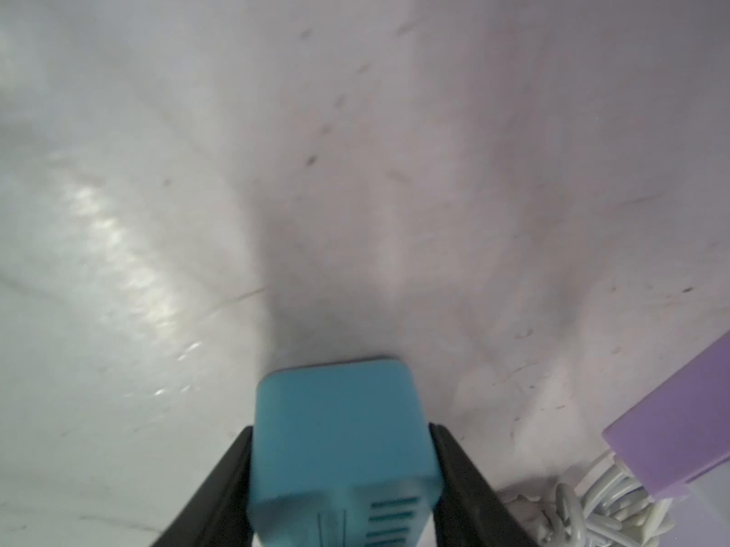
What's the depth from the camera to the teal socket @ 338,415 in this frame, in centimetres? The depth is 8.3 centimetres.
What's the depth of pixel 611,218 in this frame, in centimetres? The depth is 8.3 centimetres.
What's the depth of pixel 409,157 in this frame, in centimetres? The depth is 6.2 centimetres.
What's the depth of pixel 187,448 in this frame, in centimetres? The depth is 10.0 centimetres.
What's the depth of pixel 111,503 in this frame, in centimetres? The depth is 10.9 centimetres.
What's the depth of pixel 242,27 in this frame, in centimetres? The depth is 4.4 centimetres.
